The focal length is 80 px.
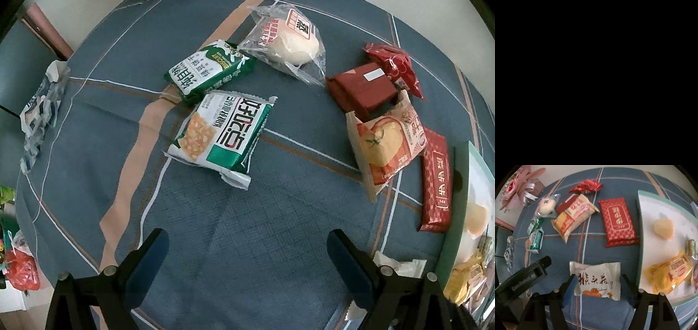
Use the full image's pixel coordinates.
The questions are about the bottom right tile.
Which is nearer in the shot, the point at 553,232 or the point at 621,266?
the point at 621,266

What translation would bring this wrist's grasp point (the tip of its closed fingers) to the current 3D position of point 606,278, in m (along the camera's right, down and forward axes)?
(0.013, 0.002, -0.008)

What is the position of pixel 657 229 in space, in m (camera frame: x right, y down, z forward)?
(0.106, -0.044, 0.105)

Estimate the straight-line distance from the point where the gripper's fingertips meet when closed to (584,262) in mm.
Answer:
38

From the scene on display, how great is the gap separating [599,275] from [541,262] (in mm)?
89

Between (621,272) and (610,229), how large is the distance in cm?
7.7

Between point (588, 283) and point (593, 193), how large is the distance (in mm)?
218

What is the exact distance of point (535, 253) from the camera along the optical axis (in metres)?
0.156

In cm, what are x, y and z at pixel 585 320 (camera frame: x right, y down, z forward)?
(-2.8, 14.4, 12.4)

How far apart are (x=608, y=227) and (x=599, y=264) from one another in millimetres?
67

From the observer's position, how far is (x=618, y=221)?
0.425 feet

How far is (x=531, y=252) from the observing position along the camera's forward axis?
0.185 metres

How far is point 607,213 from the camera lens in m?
0.136

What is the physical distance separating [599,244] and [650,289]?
0.126m

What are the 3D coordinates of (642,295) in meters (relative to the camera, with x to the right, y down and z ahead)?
(0.046, 0.042, 0.063)

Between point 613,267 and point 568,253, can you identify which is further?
point 568,253

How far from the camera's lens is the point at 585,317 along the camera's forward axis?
0.410 feet

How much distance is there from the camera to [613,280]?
12.0 centimetres

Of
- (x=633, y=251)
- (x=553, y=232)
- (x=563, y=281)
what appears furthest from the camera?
(x=553, y=232)

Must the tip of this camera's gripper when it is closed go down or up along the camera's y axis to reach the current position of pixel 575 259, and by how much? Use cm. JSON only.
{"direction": "up", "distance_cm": 2.6}

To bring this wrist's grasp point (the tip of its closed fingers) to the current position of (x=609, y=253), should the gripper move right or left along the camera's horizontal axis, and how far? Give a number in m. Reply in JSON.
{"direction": "right", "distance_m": 0.019}

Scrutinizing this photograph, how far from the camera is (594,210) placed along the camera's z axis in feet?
0.449

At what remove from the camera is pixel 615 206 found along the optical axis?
136mm

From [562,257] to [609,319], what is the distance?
162 millimetres

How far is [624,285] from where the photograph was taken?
3.76 inches

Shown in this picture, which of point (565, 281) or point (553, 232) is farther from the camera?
point (553, 232)

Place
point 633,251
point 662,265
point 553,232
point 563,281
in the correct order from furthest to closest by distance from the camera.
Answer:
point 553,232 → point 563,281 → point 633,251 → point 662,265
